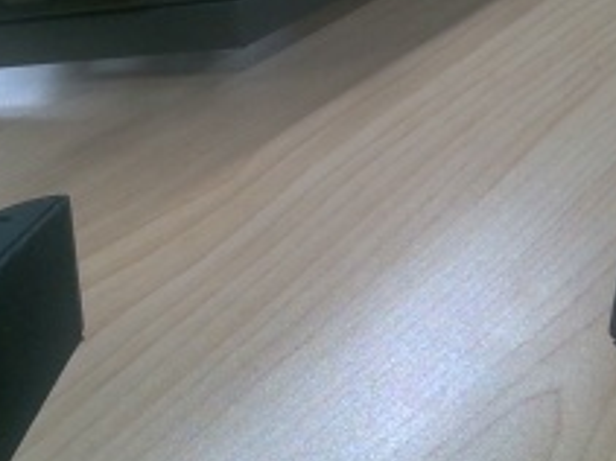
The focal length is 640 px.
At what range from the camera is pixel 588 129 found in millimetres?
214

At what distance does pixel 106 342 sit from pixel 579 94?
181mm

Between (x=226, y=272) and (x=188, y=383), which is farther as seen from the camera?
(x=226, y=272)

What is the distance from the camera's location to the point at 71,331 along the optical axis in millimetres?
97

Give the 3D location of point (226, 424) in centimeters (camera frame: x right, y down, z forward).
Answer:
(-1.9, 4.4, 14.7)

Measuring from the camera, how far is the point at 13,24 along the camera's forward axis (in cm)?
22.6

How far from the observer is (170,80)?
255mm

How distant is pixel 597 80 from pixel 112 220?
18.0 cm

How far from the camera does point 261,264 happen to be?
0.18 meters

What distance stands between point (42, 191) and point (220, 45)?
3.23 inches

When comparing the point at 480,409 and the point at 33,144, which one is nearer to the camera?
the point at 480,409

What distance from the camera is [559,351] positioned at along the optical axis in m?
0.15

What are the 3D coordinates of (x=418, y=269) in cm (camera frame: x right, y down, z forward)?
(3.0, 1.1, 17.6)

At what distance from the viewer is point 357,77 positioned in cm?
24.7

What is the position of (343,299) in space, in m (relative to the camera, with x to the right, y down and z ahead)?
(0.009, 0.018, 0.170)

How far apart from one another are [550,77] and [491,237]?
0.300 feet

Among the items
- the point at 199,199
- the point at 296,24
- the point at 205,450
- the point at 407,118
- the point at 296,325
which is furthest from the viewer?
the point at 296,24

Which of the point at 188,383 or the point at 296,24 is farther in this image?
the point at 296,24

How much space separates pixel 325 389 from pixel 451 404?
29 millimetres

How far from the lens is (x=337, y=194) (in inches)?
7.86

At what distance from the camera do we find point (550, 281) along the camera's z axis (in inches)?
6.68

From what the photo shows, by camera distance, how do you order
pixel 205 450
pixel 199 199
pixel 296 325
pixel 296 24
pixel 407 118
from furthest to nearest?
pixel 296 24, pixel 407 118, pixel 199 199, pixel 296 325, pixel 205 450

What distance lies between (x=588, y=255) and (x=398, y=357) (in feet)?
0.20
